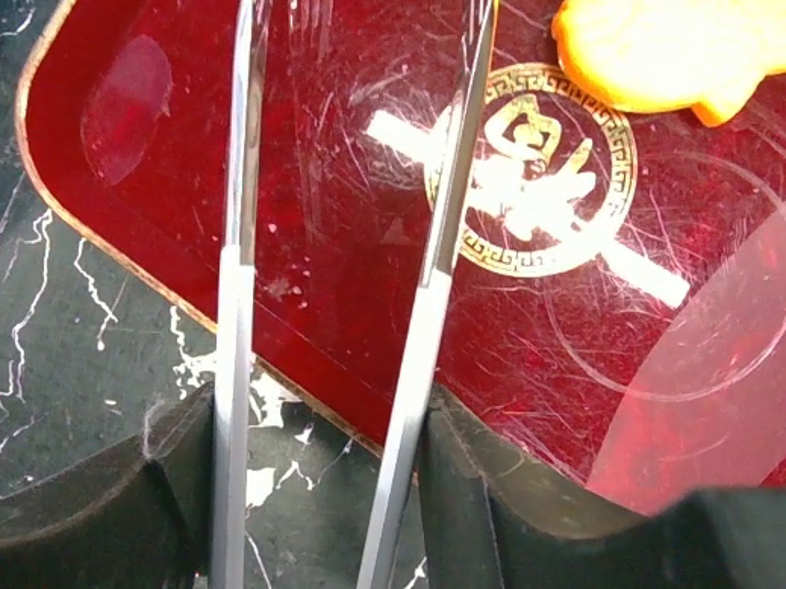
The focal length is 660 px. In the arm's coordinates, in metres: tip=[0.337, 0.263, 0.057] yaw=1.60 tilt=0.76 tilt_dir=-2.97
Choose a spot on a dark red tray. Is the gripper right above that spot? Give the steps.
Dark red tray: at (738, 341)
Going straight down, the gripper lands at: (343, 362)
Error right in the picture ~ 0.108 m
Error up in the picture ~ 0.008 m
Picture right, in the arm's axes = (cos(yaw), sin(yaw)) = (cos(1.60), sin(1.60)) = (-0.029, 1.000)
Picture up, in the arm's axes = (-sin(yaw), cos(yaw)) = (-1.000, -0.029)
Move = error right * picture right + error up * picture up = 0.108 * (-0.029, 1.000) + 0.008 * (-1.000, -0.029) = (-0.011, 0.108) m
Goal = tip + move = (0.337, 0.263) + (-0.011, 0.108) = (0.326, 0.371) m
Length of the move = sqrt((-0.011)**2 + 0.108**2) = 0.109 m
Lined up (within 0.02 m)? 0.109 >= 0.02, so no
